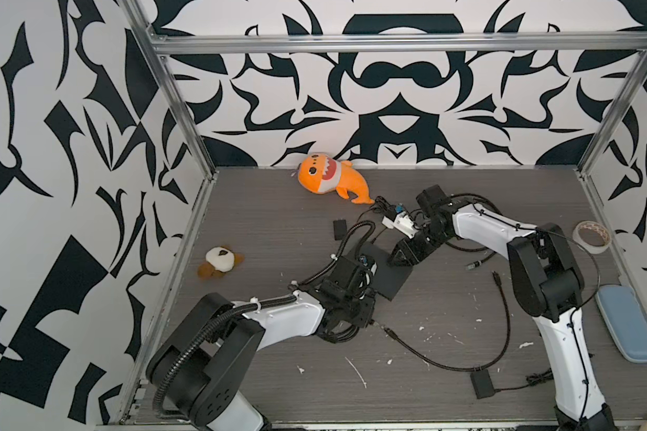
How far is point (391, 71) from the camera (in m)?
1.032
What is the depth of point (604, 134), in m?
1.170
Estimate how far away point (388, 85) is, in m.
1.074
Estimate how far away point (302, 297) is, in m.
0.650
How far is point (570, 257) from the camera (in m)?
0.632
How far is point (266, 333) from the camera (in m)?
0.535
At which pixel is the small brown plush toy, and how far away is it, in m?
(219, 259), 0.992 m
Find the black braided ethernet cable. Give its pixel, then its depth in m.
(395, 338), 0.897 m
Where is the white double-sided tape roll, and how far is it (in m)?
(593, 237), 1.078 m
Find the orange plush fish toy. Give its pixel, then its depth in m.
(320, 173), 1.109 m
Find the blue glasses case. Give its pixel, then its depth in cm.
(625, 318), 90.4 cm
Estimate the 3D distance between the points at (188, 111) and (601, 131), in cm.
119.2
